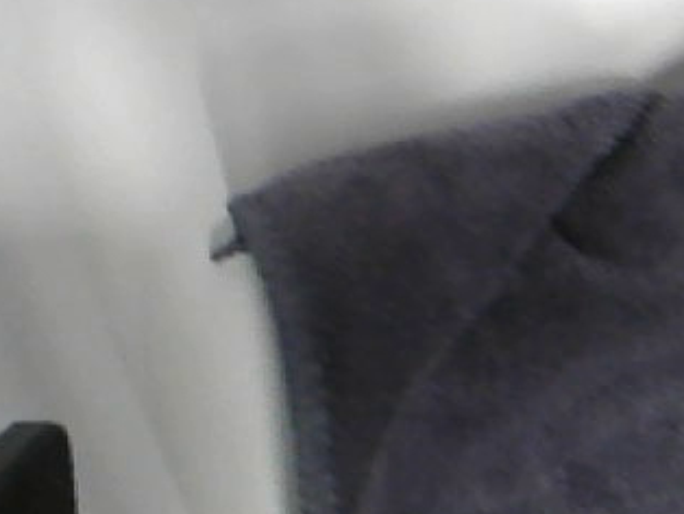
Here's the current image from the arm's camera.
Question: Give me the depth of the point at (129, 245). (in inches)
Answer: 7.6 in

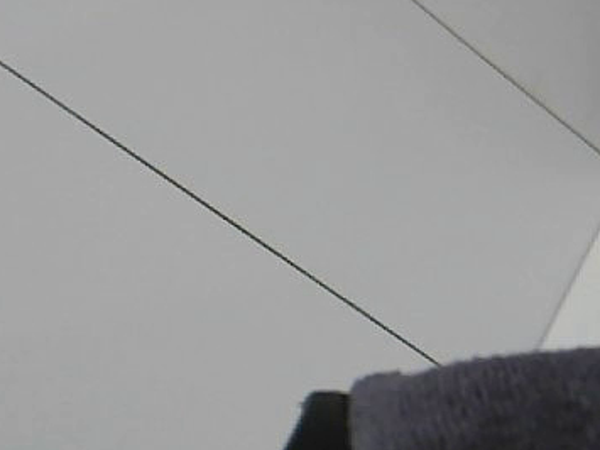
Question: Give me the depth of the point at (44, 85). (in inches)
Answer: 40.0 in

